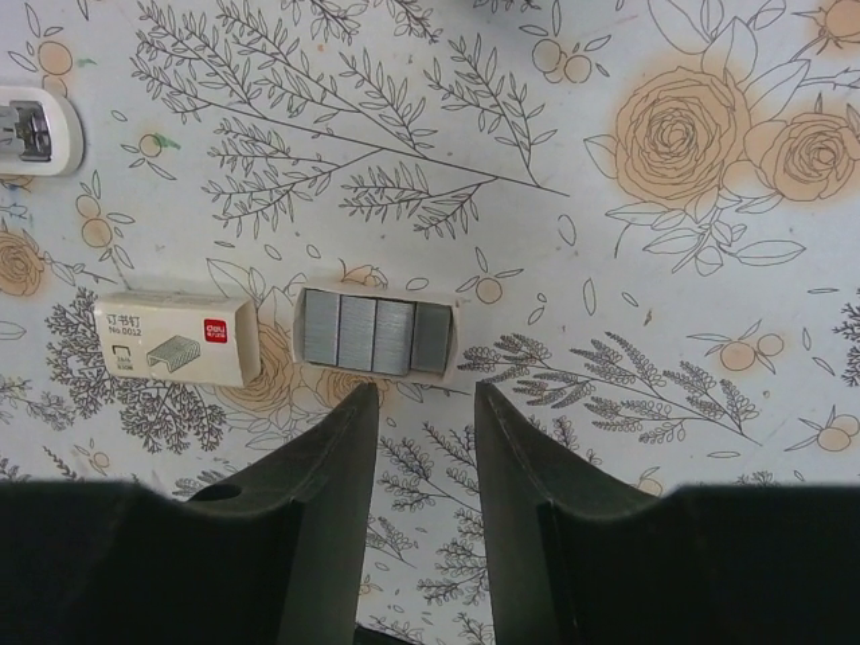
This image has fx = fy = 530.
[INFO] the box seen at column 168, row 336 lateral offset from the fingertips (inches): 3.7 to the left
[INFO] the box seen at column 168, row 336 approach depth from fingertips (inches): 1.5
